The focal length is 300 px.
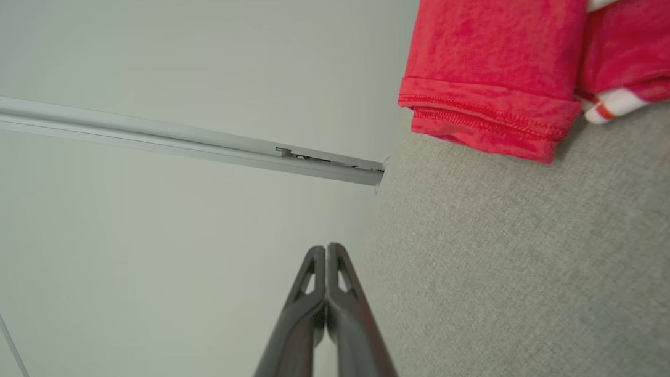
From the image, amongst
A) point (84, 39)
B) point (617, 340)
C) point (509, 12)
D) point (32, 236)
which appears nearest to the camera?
point (617, 340)

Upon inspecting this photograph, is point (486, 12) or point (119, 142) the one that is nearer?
point (486, 12)

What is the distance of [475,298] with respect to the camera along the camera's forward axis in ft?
0.618

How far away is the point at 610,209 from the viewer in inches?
5.19

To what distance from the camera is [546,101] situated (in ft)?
0.498

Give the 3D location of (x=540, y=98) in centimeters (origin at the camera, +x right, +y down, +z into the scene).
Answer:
(9.8, -4.3, 15.3)

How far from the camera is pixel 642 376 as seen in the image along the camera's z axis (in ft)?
0.339

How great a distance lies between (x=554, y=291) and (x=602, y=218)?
40 mm

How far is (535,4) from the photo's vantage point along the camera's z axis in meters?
0.154

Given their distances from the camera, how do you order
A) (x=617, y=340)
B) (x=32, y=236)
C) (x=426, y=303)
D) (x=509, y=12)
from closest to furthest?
1. (x=617, y=340)
2. (x=509, y=12)
3. (x=426, y=303)
4. (x=32, y=236)

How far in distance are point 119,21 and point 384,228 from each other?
1.727 feet

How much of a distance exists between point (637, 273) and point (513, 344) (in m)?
0.068

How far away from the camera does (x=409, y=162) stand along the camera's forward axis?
0.330m

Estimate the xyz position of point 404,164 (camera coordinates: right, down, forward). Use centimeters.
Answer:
(7.6, -2.6, 34.8)

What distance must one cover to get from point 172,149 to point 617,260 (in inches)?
24.52

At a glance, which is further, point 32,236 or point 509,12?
point 32,236

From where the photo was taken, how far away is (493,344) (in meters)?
0.168

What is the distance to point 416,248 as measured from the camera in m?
0.271

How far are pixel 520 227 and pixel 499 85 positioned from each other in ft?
0.251

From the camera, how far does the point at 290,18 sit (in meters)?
0.532

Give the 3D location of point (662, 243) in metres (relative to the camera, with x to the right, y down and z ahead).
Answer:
(0.122, 0.020, 0.111)

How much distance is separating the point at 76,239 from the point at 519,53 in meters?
0.775
